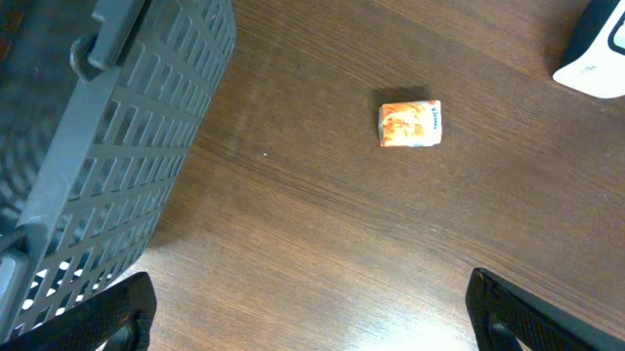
[INFO] deeper object, the grey slatted basket vs the scanner: The scanner.
[INFO] the orange packet overall length: 3.1 in.
[INFO] width of the orange packet: 2.2 in.
[INFO] the orange packet distance from lens: 15.6 in.
[INFO] the grey slatted basket @ [116, 146] distance from the orange packet @ [410, 124]: 12.5 in.
